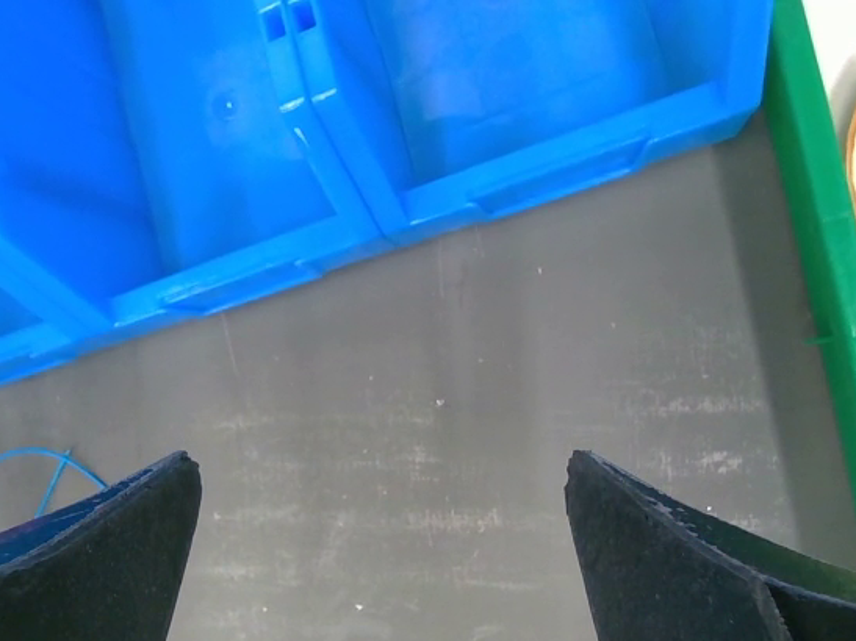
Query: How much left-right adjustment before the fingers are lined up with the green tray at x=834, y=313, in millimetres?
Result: Right by 164 mm.
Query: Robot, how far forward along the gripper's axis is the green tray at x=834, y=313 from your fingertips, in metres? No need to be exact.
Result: 0.08 m.
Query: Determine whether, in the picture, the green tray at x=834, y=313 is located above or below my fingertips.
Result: Above.
